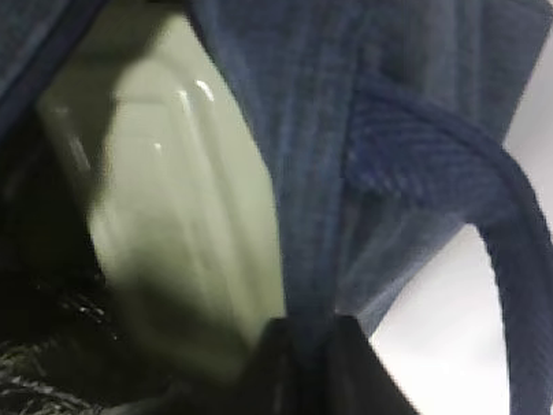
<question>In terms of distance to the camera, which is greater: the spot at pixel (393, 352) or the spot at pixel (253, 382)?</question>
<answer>spot at pixel (393, 352)</answer>
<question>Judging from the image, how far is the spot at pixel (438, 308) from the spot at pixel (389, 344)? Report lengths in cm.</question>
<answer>2.8</answer>
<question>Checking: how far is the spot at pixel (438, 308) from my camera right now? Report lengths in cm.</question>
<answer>29.6</answer>
